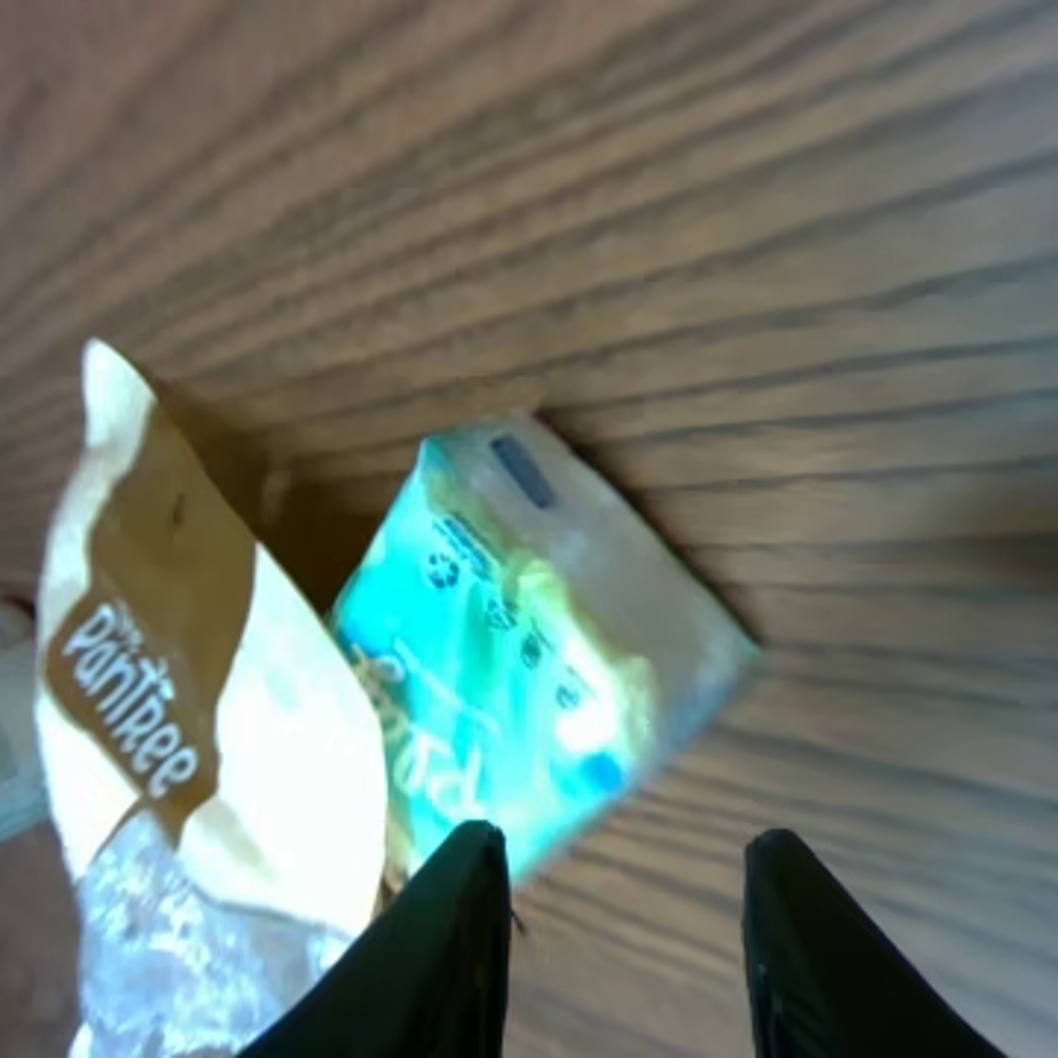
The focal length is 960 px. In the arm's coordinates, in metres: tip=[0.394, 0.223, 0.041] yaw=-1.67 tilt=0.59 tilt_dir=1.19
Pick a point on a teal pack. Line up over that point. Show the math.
Teal pack: pixel (542, 645)
Going straight down, the gripper lands at: (818, 699)
Gap right in the picture ≈ -0.026 m
Gap up in the picture ≈ 0.012 m
Picture right, in the arm's axes = (cos(yaw), sin(yaw)) = (cos(-1.67), sin(-1.67)) = (-0.099, -0.995)
Picture up, in the arm's axes = (-sin(yaw), cos(yaw)) = (0.995, -0.099)
Move = gap right * picture right + gap up * picture up = -0.026 * (-0.099, -0.995) + 0.012 * (0.995, -0.099) = (0.015, 0.025) m
New position = tip + move = (0.394, 0.223) + (0.015, 0.025) = (0.409, 0.248) m
Distance to move = sqrt(0.015^2 + 0.025^2) = 0.029 m
Lined up already (within 0.02 m)? 0.029 >= 0.02, so no
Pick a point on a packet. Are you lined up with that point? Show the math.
Packet: pixel (210, 739)
Going straight down, the gripper lands at: (818, 699)
Gap right in the picture ≈ -0.095 m
Gap up in the picture ≈ -0.019 m
Picture right, in the arm's axes = (cos(yaw), sin(yaw)) = (cos(-1.67), sin(-1.67)) = (-0.099, -0.995)
Picture up, in the arm's axes = (-sin(yaw), cos(yaw)) = (0.995, -0.099)
Move = gap right * picture right + gap up * picture up = -0.095 * (-0.099, -0.995) + (-0.019) * (0.995, -0.099) = (-0.009, 0.096) m
New position = tip + move = (0.394, 0.223) + (-0.009, 0.096) = (0.385, 0.319) m
Distance to move = sqrt((-0.009)^2 + 0.096^2) = 0.096 m
Lined up (within 0.02 m)? 0.096 >= 0.02, so no
